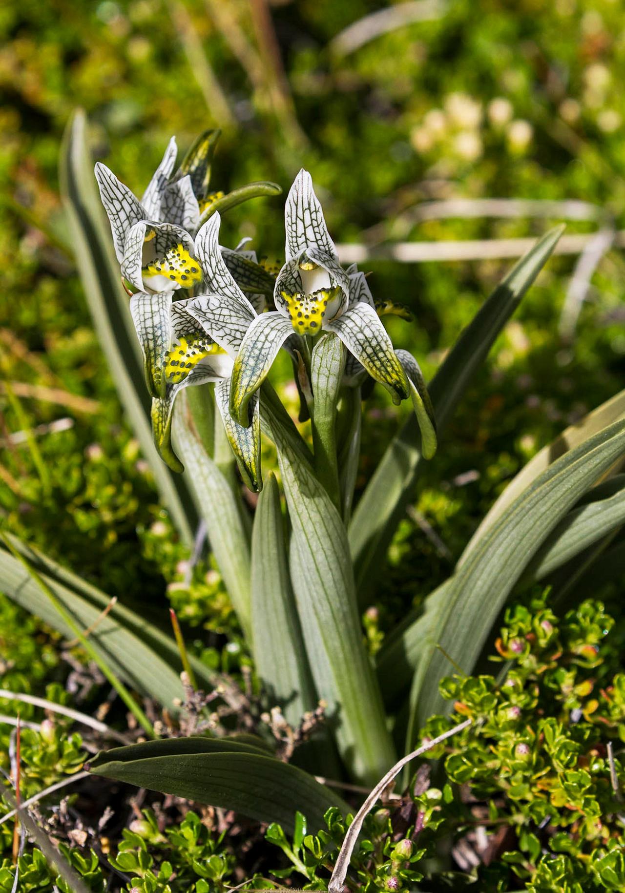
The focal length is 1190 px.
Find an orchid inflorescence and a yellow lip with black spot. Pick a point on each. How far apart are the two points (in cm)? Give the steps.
Orchid inflorescence: at (240, 302), depth ≈ 31.5 cm
Yellow lip with black spot: at (187, 357), depth ≈ 31.9 cm
Offset across the image ≈ 2.0 cm
Depth offset = 31.9 − 31.5 = 0.4 cm
Total distance = √(offset across the image² + depth offset²) = √(2.0² + 0.4²) = 2.0 cm
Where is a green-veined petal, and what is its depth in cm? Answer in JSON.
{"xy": [242, 436], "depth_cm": 31.6}
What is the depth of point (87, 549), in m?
0.460
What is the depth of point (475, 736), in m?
0.367
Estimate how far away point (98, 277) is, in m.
0.456
